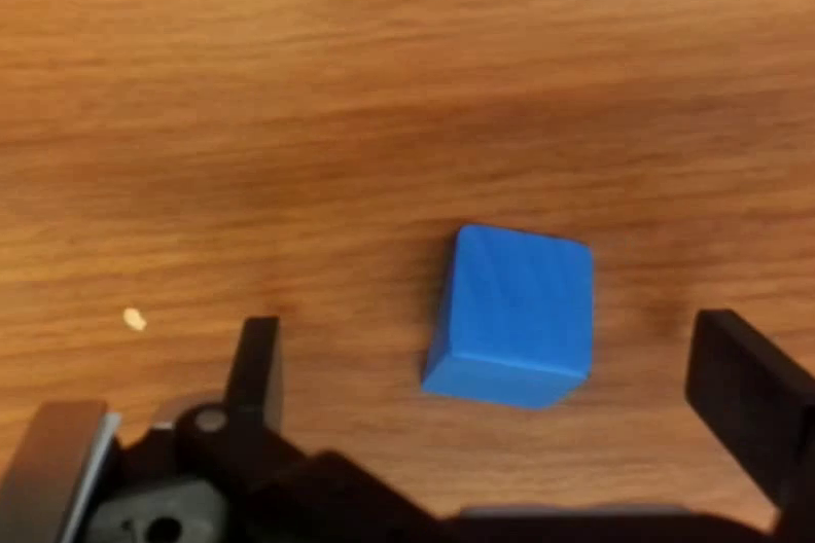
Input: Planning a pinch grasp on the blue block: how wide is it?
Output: 0.031 m
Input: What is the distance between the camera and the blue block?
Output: 0.156 m
